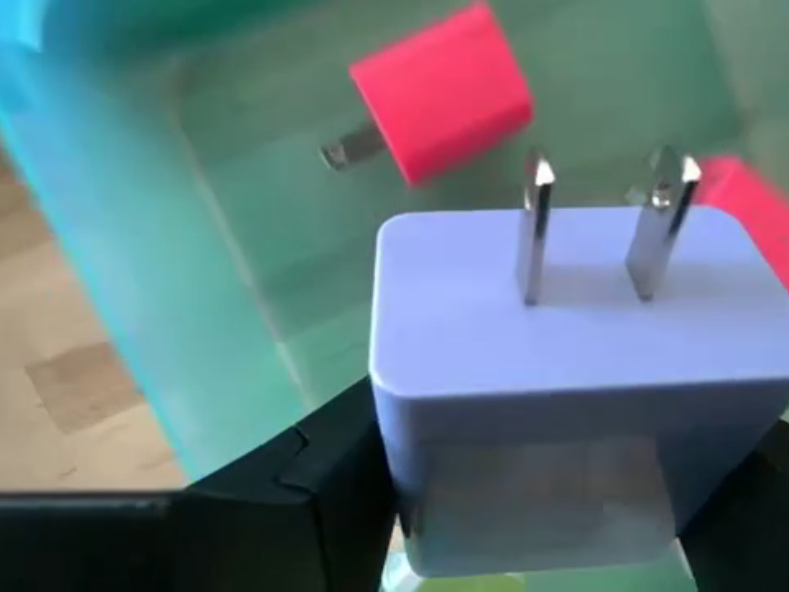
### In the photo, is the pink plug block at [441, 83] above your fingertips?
Yes

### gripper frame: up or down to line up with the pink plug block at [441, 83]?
Up

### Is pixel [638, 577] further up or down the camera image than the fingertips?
Down

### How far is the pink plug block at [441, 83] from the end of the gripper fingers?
Approx. 0.085 m

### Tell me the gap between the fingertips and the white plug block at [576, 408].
Approx. 0.054 m

